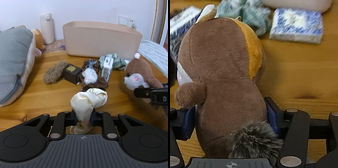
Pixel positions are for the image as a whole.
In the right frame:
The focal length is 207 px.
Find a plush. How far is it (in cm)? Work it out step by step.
Pixel: (224, 64)
Endpoints: (176, 100), (256, 83)
Size in the image = sqrt((256 - 176)^2 + (100 - 83)^2) = 82 px
Real size: about 4.8 cm
Distance = focal length * real size / size in the image = 207 * 4.8 / 82 = 12.1 cm
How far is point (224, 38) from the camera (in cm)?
12.9
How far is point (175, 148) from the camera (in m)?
0.065
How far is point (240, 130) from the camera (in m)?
0.098
